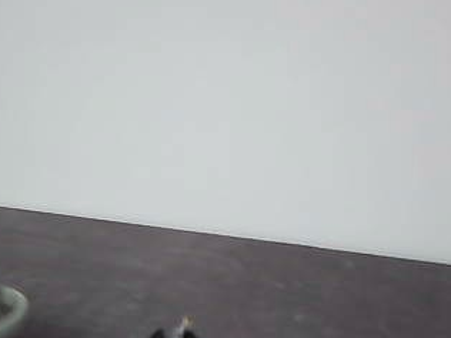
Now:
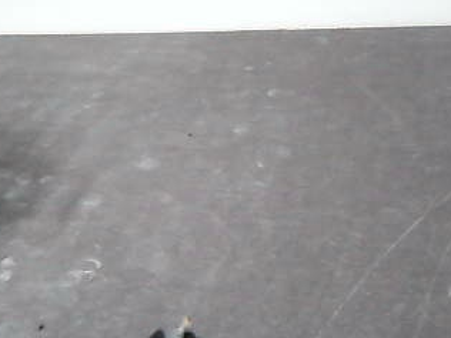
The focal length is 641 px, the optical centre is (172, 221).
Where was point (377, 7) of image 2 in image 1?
[401, 240]
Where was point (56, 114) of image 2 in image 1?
[101, 313]
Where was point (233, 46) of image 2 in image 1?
[267, 258]
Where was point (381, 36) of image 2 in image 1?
[403, 268]
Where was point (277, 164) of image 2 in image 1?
out of view
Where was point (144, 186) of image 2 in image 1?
out of view
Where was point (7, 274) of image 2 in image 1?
out of view
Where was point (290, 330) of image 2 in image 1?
out of view
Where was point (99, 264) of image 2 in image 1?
out of view
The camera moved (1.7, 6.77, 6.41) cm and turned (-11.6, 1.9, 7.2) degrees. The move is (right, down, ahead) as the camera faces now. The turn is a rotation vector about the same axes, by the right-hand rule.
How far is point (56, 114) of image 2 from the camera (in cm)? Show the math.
Same point in image 1: (101, 313)
Lens distortion: small
Without the rotation = (101, 313) rotated by (11.6, -1.9, -7.2) degrees = (84, 192)
Parallax in y = 192 - 114 = 78 px
Pixels from centre = 192 - 221 = -29 px
Depth = (focal length * move down - pixels from centre * move ahead) / parallax = (641 * 6.77 - (-29) * 6.41) / 78 = (4339.57 - (-185.89)) / 78 = 4525.46 / 78 = 58.0 cm
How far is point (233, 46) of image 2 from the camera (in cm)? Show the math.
Same point in image 1: (267, 258)
Lens distortion: small
Without the rotation = (267, 258) rotated by (11.6, -1.9, -7.2) degrees = (242, 117)
Parallax in y = 117 - 46 = 71 px
Pixels from centre = 117 - 221 = -104 px
Depth = (focal length * move down - pixels from centre * move ahead) / parallax = (641 * 6.77 - (-104) * 6.41) / 71 = (4339.57 - (-666.64)) / 71 = 5006.21 / 71 = 70.5 cm
